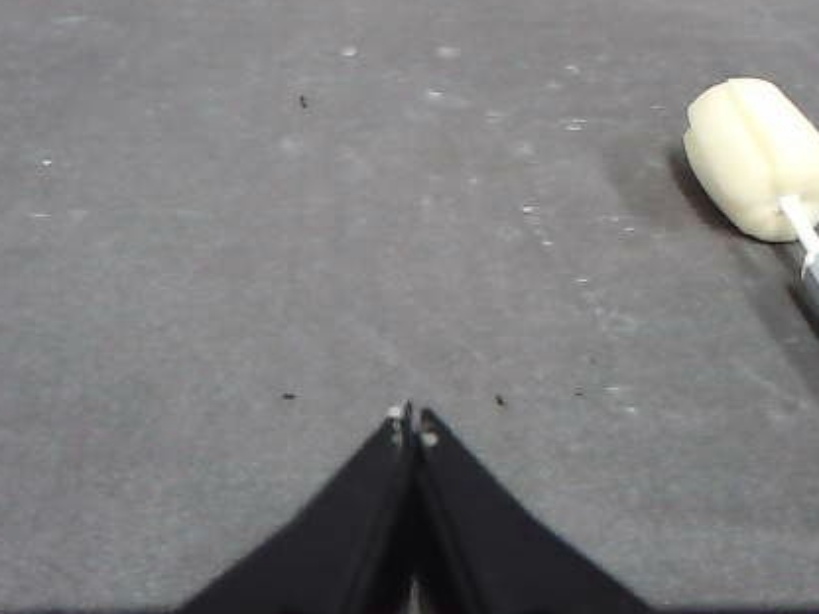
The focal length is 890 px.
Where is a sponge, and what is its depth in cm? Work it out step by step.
Pixel: (755, 150)
Opposite edges: (702, 95), (816, 223)
Apparent size = sqrt((816 - 702)^2 + (223 - 95)^2) = 171 px
Actual size ≈ 8.0 cm
Depth = focal length * actual size / apparent size = 890 * 8.0 / 171 = 41.6 cm
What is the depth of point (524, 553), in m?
0.088
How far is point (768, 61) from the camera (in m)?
0.588
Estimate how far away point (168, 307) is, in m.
0.345
